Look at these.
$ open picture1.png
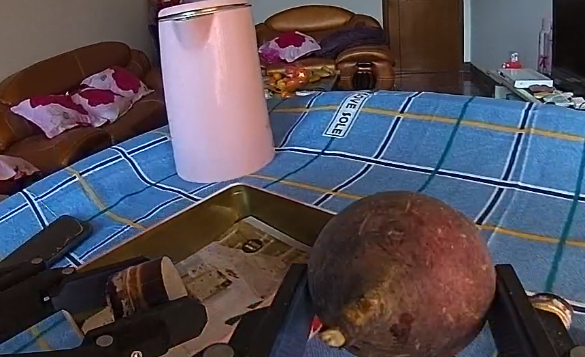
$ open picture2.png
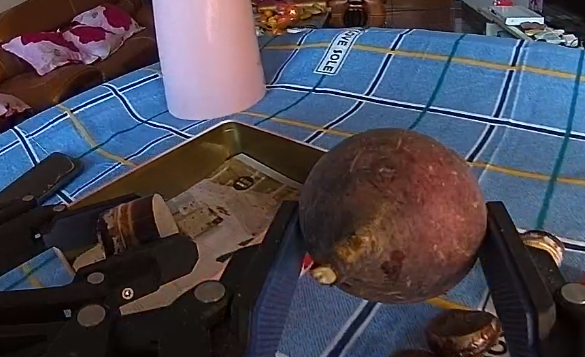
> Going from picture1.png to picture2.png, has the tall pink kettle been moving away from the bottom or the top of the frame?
The bottom
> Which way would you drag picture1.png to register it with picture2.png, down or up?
Up
